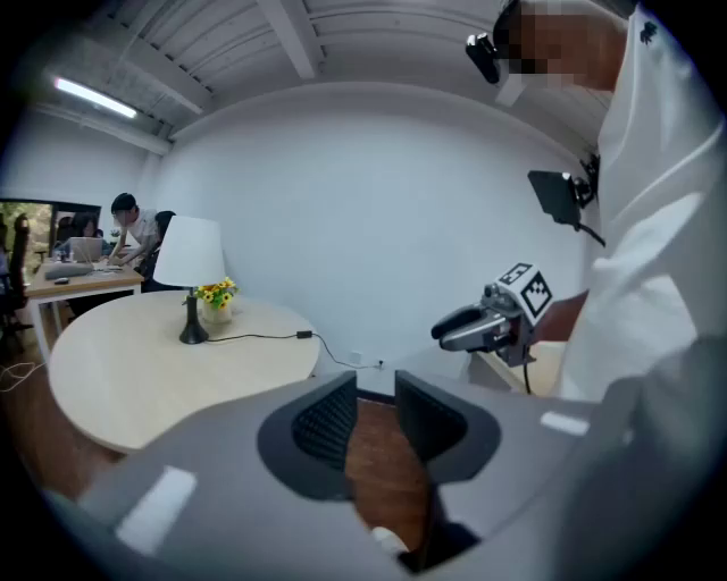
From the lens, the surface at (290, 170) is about 1104 millimeters away.
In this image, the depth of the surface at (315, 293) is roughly 1193 millimeters.
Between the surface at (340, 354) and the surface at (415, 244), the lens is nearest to the surface at (415, 244).
